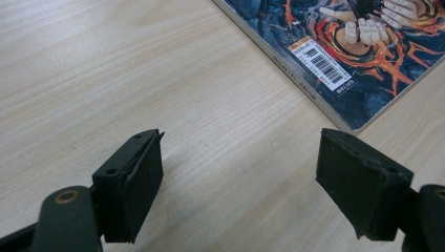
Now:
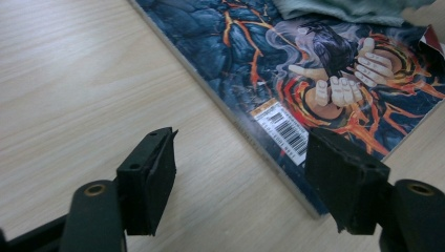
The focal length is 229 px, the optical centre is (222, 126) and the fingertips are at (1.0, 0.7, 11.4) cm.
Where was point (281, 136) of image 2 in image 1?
[316, 67]
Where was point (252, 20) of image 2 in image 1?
out of view
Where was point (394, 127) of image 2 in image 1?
[417, 62]
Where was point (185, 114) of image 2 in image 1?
[226, 51]
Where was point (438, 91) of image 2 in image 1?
out of view
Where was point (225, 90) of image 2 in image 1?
[263, 29]
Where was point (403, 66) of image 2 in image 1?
[427, 10]
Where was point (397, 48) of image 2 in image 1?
out of view
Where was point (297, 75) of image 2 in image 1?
[328, 16]
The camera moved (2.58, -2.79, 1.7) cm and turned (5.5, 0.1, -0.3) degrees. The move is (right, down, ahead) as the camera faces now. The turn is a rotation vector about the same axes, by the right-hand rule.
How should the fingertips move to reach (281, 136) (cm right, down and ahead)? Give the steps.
In image 1: (316, 67)
Lens distortion: small
With the camera's turn undone = (316, 67) rotated by (-5.5, -0.1, 0.3) degrees = (314, 90)
Shift in y = 90 − 136 = -46 px
Pixels from centre = 90 − 126 = -36 px
Depth = (focal length × move down − pixels from centre × move ahead) / shift = (229 × (-2.79) − (-36) × 1.7) / (-46) = (-638.91 − (-61.2)) / (-46) = -577.71 / (-46) = 12.6 cm
Right of the camera = (x − centre x) × depth / focal length = (281 − 222) × 12.6 / 229 = 3.2 cm
Down from the camera = (y − centre y) × depth / focal length = (136 − 126) × 12.6 / 229 = 0.6 cm
Offset = (right, down, depth) − fingertips = (3.2, 0.6, 12.6) − (1.0, 0.7, 11.4) = (2.2, -0.1, 1.2) cm
Would closing now pinch that exact spot? maybe
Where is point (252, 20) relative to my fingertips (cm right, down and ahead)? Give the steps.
In image 1: out of view, so can't triangulate
Depth by eye ≈ 17.6 cm
Right of the camera = (x − centre x) × depth / focal length = (252 − 222) × 17.6 / 229 = 2.3 cm
Down from the camera = (y − centre y) × depth / focal length = (20 − 126) × 17.6 / 229 = -8.1 cm
Offset = (right, down, depth) − fingertips = (2.3, -8.1, 17.6) − (1.0, 0.7, 11.4) = (1.3, -8.8, 6.2) cm
Would closing now pinch that exact spot? no
